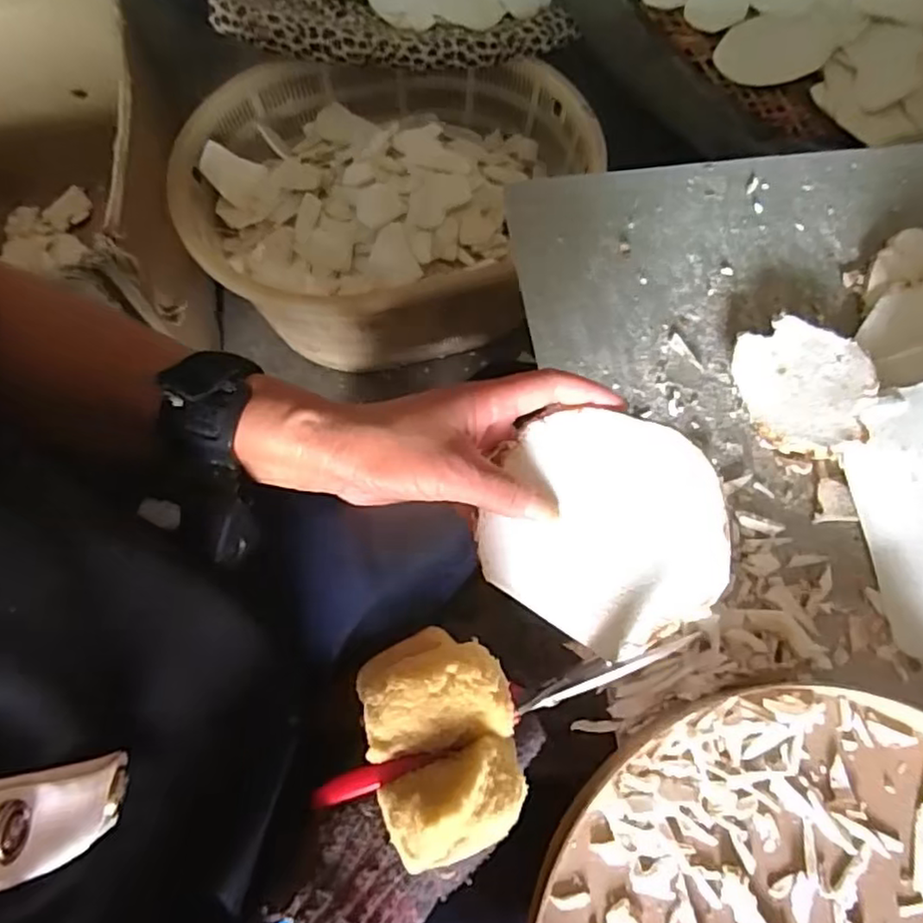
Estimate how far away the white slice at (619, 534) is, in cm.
33.5
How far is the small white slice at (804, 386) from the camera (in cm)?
46.3
